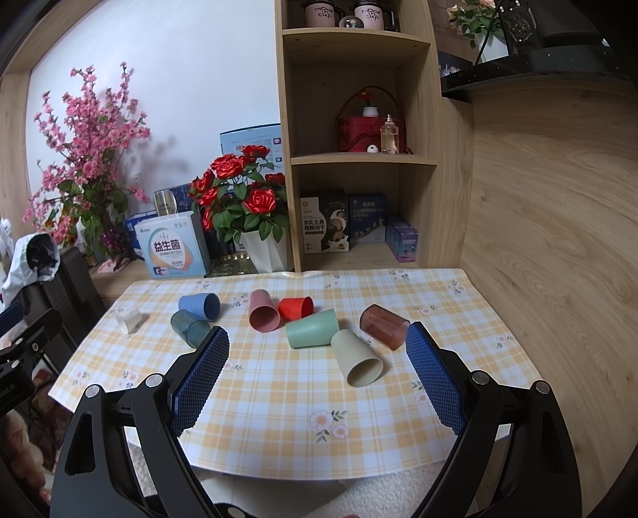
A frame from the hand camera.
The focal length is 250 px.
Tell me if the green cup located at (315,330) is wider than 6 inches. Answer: No
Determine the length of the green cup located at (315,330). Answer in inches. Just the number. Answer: 4.1
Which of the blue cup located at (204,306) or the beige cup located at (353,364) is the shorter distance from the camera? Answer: beige cup
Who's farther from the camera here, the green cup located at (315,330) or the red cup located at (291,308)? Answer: red cup
